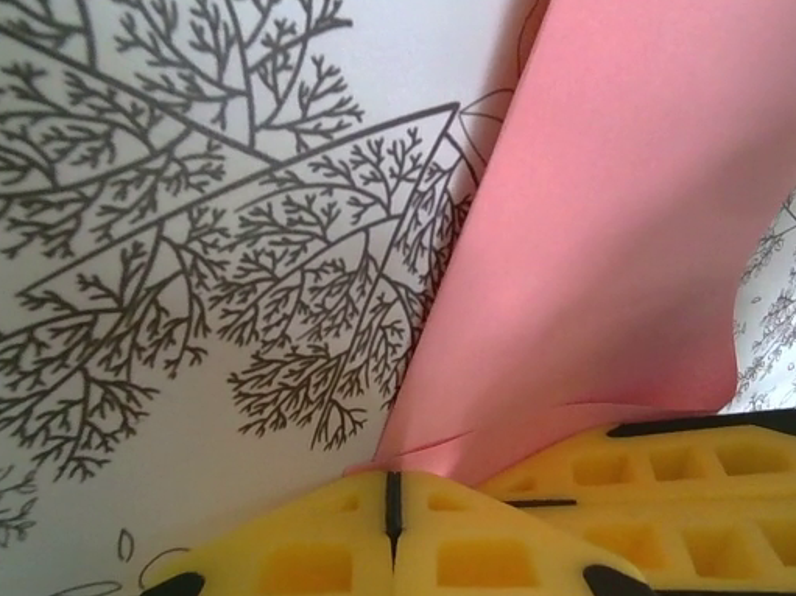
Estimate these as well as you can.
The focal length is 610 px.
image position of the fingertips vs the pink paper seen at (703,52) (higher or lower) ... lower
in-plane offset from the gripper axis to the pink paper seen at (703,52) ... 4.7 cm to the right, 6.3 cm up
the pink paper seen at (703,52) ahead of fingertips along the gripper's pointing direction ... 2.8 cm
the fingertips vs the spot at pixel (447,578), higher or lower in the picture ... higher
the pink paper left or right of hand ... right
